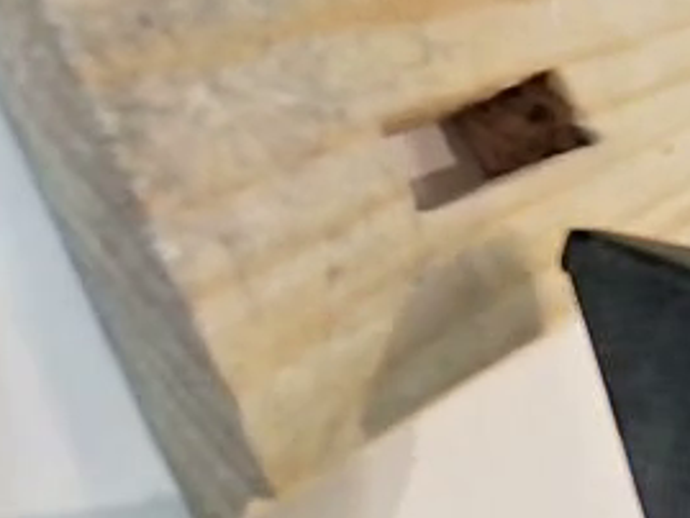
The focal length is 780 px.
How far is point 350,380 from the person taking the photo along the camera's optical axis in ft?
0.311

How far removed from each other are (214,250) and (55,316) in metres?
0.028

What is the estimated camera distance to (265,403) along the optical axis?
87 millimetres

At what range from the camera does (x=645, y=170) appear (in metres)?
0.129

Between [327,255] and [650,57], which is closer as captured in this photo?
[327,255]

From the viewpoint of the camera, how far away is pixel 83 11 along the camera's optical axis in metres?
0.086

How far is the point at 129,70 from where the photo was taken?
0.088 m

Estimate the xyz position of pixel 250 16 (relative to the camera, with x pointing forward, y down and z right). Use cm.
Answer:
(9.9, -3.1, -1.2)

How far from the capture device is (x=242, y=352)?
3.44 inches

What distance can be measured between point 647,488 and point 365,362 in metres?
0.032

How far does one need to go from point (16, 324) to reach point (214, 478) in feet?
0.108

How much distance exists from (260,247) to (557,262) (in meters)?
0.047

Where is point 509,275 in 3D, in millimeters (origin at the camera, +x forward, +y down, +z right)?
(113, 2, 22)

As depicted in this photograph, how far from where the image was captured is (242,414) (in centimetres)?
8.6

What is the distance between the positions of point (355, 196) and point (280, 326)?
0.85 inches

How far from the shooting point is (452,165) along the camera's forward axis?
11.3 cm

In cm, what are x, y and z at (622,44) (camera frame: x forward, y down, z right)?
(13.7, -3.6, 4.6)

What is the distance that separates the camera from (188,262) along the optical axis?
8.7 cm

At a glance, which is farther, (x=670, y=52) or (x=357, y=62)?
(x=670, y=52)

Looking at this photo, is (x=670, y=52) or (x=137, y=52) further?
(x=670, y=52)

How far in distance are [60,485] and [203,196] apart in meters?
0.041
